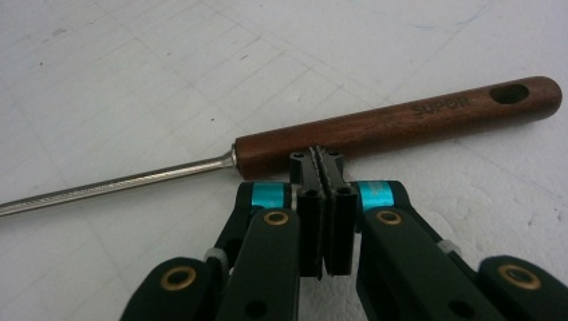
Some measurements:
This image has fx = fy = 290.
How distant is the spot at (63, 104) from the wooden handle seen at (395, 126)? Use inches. About 6.4 in apart.
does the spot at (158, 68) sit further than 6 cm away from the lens yes
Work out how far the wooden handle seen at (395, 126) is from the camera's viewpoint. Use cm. I'd estimate 10.9 cm.
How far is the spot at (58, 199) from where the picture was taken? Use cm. Around 11.8 cm.
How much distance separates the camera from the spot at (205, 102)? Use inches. 5.6 in or so.
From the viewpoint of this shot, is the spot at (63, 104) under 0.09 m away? no
